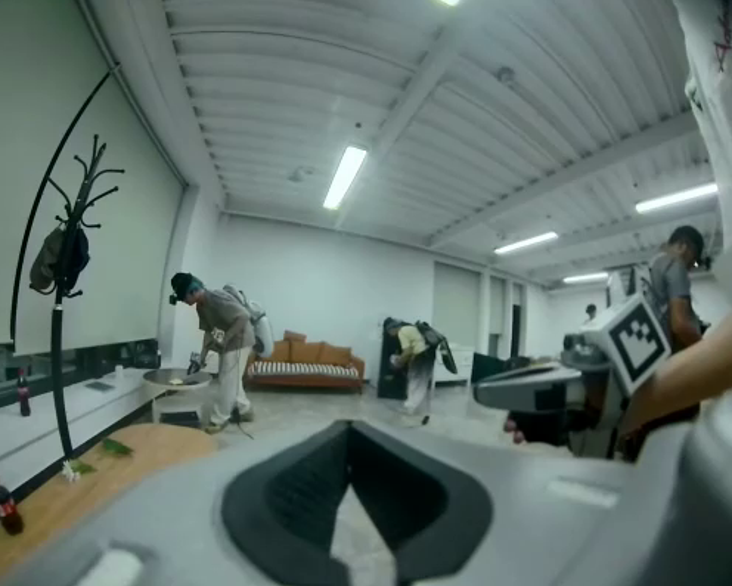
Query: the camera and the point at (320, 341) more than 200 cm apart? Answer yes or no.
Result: Yes
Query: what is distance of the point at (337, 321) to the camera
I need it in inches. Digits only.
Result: 147.3
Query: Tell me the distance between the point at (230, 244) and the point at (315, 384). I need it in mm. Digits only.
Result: 2631
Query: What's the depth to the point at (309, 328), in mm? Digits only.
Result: 3557
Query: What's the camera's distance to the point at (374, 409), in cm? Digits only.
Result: 264.3
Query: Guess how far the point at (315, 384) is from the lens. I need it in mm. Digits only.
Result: 2880
